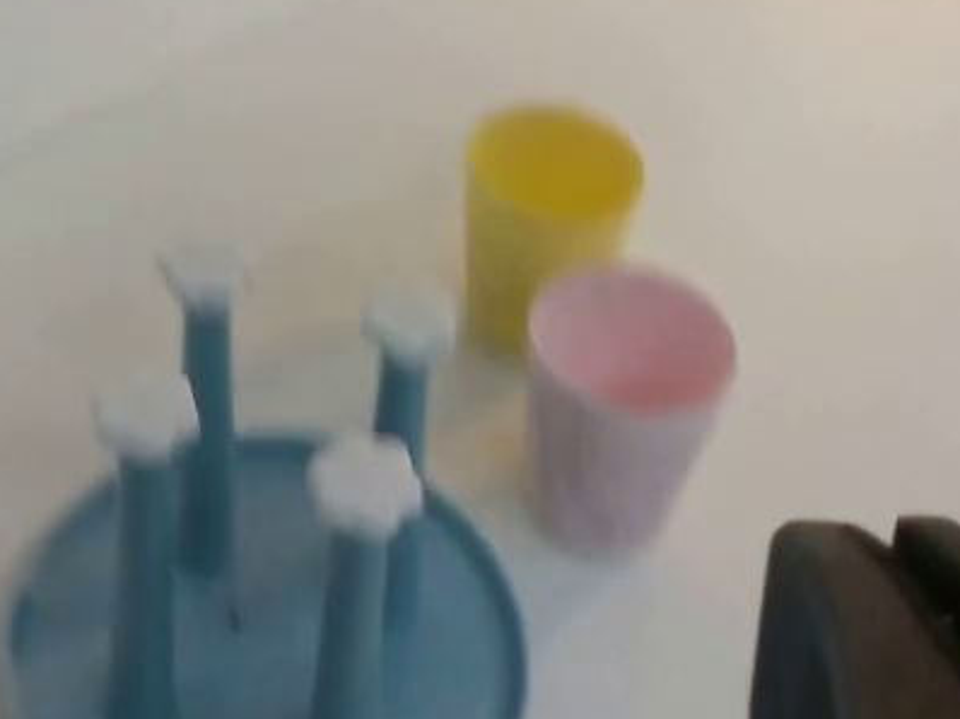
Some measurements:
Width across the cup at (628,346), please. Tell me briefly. Around 7.0 centimeters across.
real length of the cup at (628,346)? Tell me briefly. Maybe 11.0 centimeters.
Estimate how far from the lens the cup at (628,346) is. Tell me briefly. Close to 58.3 centimeters.
